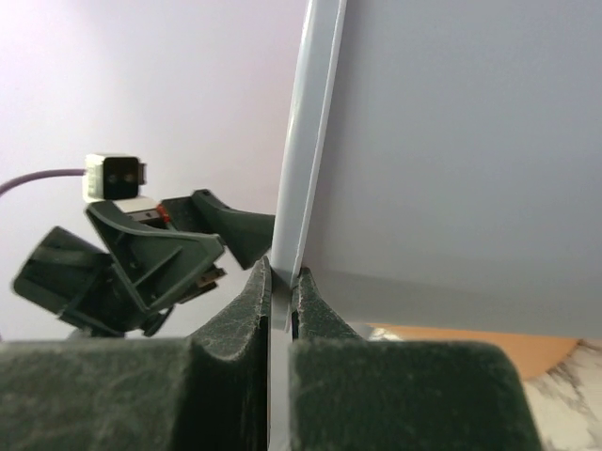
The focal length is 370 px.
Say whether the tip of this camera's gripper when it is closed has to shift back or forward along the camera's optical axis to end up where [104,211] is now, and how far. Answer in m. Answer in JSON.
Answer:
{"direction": "forward", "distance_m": 0.140}

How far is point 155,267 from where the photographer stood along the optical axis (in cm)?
27.6

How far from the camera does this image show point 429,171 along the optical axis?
0.137 metres

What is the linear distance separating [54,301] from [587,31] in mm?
417

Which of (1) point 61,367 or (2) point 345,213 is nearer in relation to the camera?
(1) point 61,367

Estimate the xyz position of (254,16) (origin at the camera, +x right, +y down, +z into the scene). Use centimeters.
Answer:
(-8.5, -36.4, 62.7)

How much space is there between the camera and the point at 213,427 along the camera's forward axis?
52mm

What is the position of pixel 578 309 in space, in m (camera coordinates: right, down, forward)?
(0.133, 0.039, 0.176)

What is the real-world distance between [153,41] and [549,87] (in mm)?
617

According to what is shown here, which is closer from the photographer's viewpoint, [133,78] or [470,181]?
[470,181]

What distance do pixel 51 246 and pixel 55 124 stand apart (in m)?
0.341

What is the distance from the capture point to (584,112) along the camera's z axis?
13.5 cm

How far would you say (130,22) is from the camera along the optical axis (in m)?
0.574

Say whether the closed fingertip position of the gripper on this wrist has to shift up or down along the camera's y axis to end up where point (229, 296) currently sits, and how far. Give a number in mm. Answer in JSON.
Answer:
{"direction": "down", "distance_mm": 110}

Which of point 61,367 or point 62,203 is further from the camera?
point 62,203

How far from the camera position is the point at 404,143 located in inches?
5.17

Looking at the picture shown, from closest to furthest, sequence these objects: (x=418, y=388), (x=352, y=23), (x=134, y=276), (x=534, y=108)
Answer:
(x=418, y=388) → (x=352, y=23) → (x=534, y=108) → (x=134, y=276)

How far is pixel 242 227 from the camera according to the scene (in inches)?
14.43

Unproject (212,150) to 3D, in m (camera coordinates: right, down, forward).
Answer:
(-0.161, -0.136, 0.645)

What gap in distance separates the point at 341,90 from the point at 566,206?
107 millimetres

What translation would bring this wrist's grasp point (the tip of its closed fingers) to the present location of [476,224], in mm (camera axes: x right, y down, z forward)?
(76, -21, 1)

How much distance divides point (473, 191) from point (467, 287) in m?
0.047

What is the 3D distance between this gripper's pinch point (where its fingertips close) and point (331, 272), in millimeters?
17

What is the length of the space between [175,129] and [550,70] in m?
0.591

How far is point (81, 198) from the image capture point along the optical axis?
1.978 feet

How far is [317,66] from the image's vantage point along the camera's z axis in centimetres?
10.8

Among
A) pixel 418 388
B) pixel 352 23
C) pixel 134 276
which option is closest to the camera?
pixel 418 388
